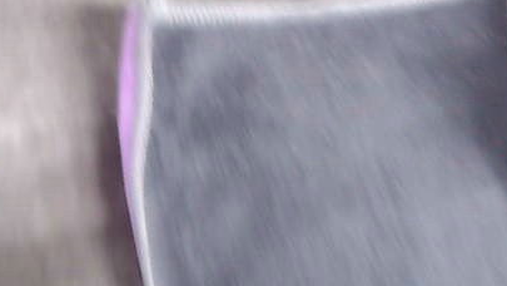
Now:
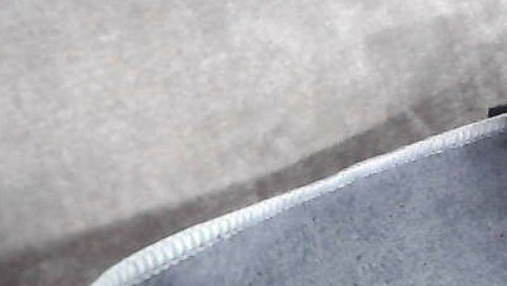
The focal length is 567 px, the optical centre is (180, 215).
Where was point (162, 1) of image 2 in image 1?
out of view
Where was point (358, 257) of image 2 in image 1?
[331, 74]
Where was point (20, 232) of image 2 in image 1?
out of view
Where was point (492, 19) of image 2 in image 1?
out of view
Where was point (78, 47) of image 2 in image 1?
out of view
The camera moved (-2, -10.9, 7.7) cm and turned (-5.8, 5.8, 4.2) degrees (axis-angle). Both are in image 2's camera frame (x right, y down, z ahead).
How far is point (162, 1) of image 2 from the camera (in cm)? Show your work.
Match in image 1: out of view, so can't triangulate
Depth ~ 16.3 cm
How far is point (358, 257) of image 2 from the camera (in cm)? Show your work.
Match in image 1: (331, 74)
Lens distortion: small
Without the rotation = (331, 74) rotated by (5.8, -5.8, -4.2) degrees = (262, 6)
Disparity in y = 6 - 257 = -251 px
Pixels from centre = 6 - 215 = -209 px
Depth = (focal length * move down - pixels from centre * move ahead) / disparity = (567 * (-10.9) - (-209) * 7.7) / (-251) = (-6180.3 - (-1609.3)) / (-251) = -4571 / (-251) = 18.2 cm
